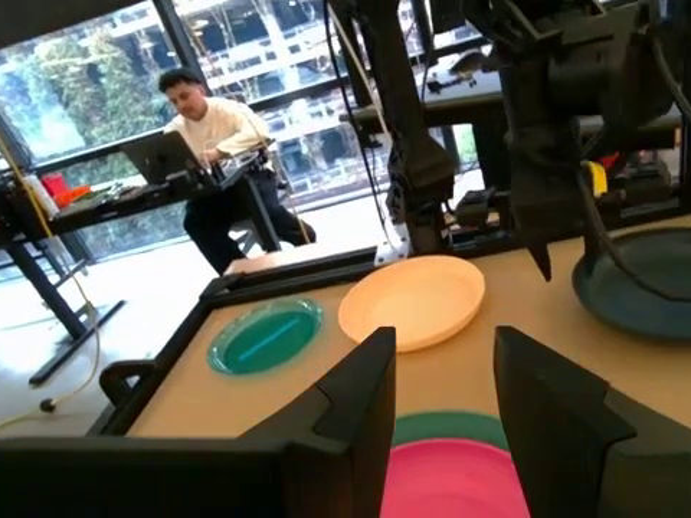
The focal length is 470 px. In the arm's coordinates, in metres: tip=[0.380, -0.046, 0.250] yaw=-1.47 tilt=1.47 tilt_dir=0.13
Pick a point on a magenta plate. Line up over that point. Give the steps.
Magenta plate: pixel (448, 482)
Spot straight below the gripper: below the picture
Error right in the picture ≈ -0.032 m
Error up in the picture ≈ 0.155 m
Picture right, in the arm's axes = (cos(yaw), sin(yaw)) = (cos(-1.47), sin(-1.47)) = (0.101, -0.995)
Picture up, in the arm's axes = (-sin(yaw), cos(yaw)) = (0.995, 0.101)
Move = error right · picture right + error up · picture up = -0.032 · (0.101, -0.995) + 0.155 · (0.995, 0.101) = (0.151, 0.047) m
Target = tip + move = (0.380, -0.046) + (0.151, 0.047) = (0.531, 0.001) m
Length of the move = √(0.151² + 0.047²) = 0.158 m
Lined up before the move (within 0.02 m)? 0.158 ≥ 0.02, so no
